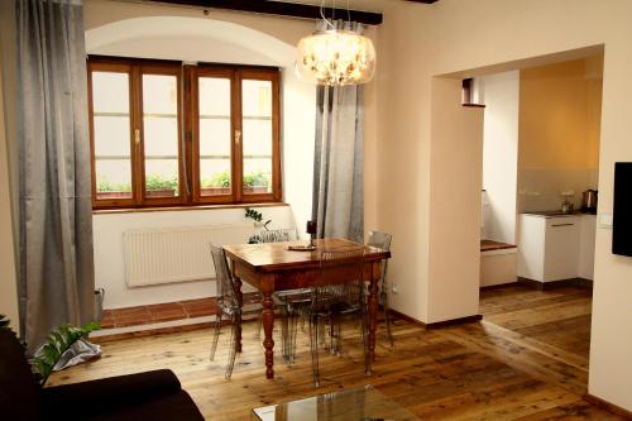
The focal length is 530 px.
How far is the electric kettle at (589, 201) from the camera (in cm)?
649.2
